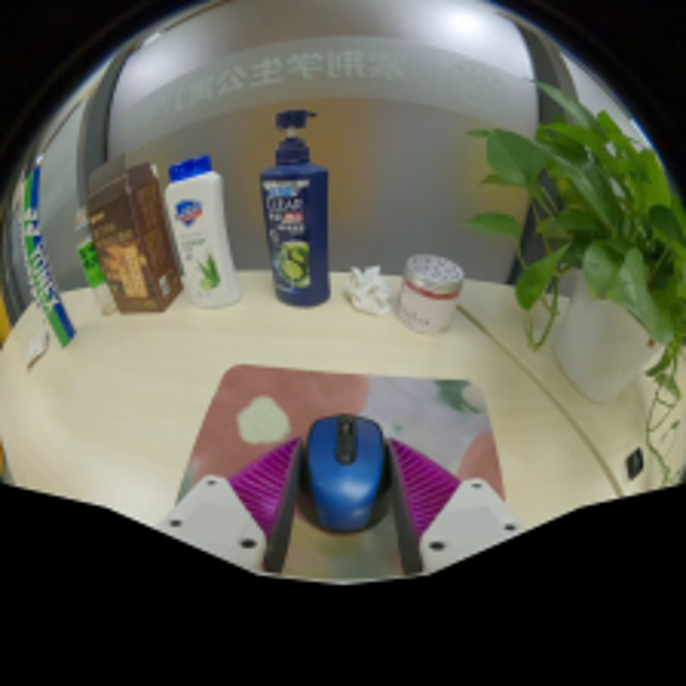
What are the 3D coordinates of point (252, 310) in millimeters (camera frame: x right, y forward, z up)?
(-119, 336, 41)

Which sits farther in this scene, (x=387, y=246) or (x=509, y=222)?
(x=387, y=246)

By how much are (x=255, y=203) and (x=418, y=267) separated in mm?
333

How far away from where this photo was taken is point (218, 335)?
0.30 meters

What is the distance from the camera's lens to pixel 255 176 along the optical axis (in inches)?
15.38

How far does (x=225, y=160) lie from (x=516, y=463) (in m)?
0.60

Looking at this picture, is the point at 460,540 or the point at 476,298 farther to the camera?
the point at 476,298

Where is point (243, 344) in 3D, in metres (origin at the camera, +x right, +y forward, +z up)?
(-0.113, 0.288, -0.003)

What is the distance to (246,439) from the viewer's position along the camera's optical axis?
0.20 m

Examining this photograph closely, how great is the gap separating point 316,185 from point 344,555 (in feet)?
1.06

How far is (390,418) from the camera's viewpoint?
0.22 m

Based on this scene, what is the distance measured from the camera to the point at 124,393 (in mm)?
225

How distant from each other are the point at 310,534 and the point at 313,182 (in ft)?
1.01

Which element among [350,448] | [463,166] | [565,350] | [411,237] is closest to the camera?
[350,448]

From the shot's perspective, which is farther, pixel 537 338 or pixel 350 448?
pixel 537 338

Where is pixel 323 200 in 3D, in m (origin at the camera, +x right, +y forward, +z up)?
(-0.022, 0.257, 0.151)

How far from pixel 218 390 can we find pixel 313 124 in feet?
1.37

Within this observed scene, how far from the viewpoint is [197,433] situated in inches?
8.02

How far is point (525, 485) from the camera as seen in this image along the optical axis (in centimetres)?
16.3

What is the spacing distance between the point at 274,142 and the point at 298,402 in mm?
416

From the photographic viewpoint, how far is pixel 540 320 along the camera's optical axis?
1.096 ft

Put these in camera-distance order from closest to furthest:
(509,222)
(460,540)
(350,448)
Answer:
(460,540)
(350,448)
(509,222)

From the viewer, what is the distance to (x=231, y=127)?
1.046 ft
